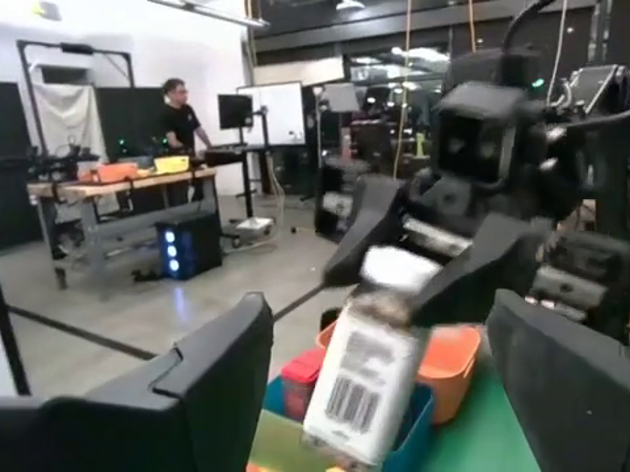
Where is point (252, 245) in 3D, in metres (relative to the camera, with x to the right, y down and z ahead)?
(-0.626, 0.101, 4.359)

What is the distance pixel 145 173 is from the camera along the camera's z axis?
3359 millimetres

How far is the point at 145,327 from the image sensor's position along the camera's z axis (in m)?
2.731

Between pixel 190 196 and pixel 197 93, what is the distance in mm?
1566

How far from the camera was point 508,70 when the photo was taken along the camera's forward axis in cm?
27.0

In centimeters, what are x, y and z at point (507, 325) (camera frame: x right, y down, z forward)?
(4.3, 2.0, 9.2)

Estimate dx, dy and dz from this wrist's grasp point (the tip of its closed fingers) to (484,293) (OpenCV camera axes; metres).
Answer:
(0.064, 0.007, 0.089)

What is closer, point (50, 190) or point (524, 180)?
point (524, 180)

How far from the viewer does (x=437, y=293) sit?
0.179 m

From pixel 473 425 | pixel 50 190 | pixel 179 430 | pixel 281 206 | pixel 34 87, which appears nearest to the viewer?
pixel 179 430

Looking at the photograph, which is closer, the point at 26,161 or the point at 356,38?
the point at 26,161

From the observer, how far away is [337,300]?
9.673ft

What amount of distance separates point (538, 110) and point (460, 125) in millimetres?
40

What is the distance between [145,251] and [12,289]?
3.523 feet

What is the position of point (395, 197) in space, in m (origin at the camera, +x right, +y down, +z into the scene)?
(0.046, -0.022, 0.238)

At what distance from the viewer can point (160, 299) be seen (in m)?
3.147

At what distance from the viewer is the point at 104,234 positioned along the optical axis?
10.507ft

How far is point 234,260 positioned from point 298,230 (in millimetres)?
1098

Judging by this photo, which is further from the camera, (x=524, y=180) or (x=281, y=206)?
(x=281, y=206)

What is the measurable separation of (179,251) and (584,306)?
11.554ft

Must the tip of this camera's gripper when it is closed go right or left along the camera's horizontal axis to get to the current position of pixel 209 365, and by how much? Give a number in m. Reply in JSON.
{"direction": "left", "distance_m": 0.033}

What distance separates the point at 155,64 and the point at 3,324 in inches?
145.55

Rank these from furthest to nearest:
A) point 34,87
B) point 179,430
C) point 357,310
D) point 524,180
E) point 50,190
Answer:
point 34,87 > point 50,190 > point 524,180 > point 357,310 > point 179,430

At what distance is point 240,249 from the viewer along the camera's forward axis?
423.4cm

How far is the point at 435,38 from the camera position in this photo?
464.1 cm

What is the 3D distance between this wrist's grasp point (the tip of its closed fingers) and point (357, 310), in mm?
89

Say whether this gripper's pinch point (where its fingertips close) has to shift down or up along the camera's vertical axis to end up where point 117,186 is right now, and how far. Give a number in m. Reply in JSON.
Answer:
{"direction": "up", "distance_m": 0.370}
